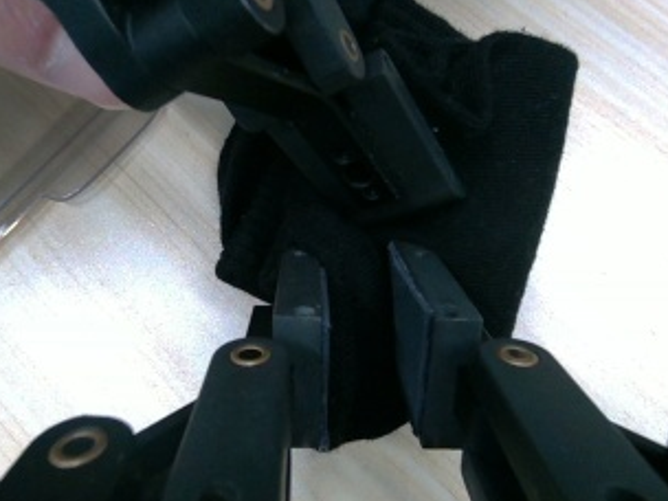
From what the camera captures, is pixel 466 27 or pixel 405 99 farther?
pixel 466 27

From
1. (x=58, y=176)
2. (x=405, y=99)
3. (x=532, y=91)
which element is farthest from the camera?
(x=58, y=176)

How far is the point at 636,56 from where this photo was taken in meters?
0.14

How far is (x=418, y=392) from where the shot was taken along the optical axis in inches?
3.09

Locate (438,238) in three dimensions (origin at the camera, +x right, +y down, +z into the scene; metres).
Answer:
(0.020, -0.002, 0.095)

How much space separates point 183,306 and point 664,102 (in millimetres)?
146

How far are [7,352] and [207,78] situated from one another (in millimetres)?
107

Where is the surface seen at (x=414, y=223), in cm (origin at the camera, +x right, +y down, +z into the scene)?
(1.6, -0.5, 9.6)

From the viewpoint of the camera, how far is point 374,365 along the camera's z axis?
0.09 m

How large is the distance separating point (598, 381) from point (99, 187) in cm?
14.4

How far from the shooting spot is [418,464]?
119mm

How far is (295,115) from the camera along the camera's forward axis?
7.9cm

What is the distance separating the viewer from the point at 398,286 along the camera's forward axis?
8.9cm

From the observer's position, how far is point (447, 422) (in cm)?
7.8

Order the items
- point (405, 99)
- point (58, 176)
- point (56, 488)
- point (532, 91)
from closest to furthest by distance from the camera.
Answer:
point (56, 488), point (405, 99), point (532, 91), point (58, 176)

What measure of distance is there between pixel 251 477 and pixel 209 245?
90mm

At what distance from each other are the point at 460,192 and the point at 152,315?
0.09 meters

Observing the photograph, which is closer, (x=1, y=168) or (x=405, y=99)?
(x=405, y=99)

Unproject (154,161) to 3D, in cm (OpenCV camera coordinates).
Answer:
(-5.2, -2.6, 13.6)

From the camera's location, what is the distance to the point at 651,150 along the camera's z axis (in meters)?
0.14

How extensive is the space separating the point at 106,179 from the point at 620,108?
0.15 metres

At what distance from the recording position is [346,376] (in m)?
0.09
